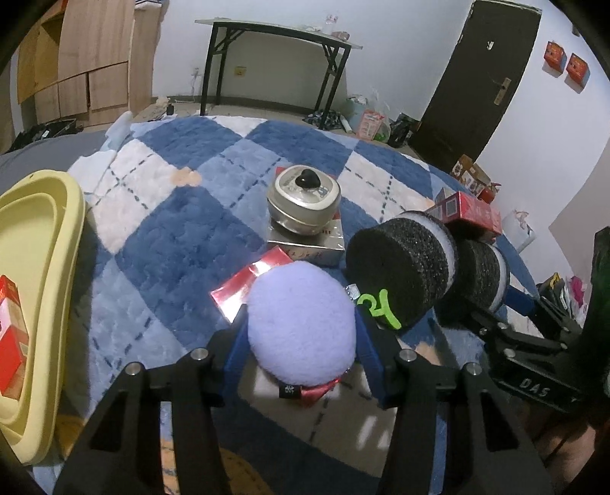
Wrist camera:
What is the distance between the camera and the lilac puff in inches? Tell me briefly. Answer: Somewhere near 4 inches.
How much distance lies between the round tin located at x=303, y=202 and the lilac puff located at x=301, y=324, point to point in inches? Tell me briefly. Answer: About 3 inches apart.
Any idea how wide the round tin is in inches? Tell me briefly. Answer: Roughly 2 inches.
